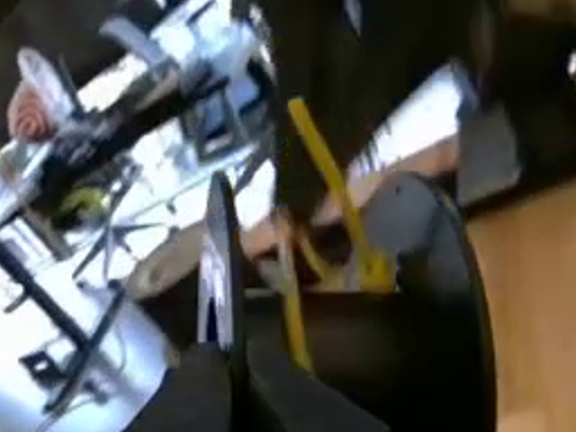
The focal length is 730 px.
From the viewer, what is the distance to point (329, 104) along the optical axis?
236 millimetres

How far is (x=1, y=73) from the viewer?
11.292ft

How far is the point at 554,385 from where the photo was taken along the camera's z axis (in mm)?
469

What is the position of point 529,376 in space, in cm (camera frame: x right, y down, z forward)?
(14.8, 10.2, 48.5)

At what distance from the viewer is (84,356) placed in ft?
10.97

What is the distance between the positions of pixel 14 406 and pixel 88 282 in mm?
745

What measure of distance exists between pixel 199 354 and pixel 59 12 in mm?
3509

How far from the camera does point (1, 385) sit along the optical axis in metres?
3.67

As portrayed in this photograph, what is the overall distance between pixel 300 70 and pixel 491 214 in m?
0.46

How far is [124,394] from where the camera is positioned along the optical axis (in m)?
2.83

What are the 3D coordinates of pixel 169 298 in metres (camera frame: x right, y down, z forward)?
(-0.102, 0.070, 0.612)

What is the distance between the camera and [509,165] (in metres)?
0.67

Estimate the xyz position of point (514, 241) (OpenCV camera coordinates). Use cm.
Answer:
(17.2, 2.2, 61.3)

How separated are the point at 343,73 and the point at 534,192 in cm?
45.9

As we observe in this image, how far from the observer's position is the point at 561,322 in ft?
1.67

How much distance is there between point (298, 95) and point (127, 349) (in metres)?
3.08

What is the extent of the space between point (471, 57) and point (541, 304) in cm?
34.4

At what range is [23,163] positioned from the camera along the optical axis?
9.305 ft
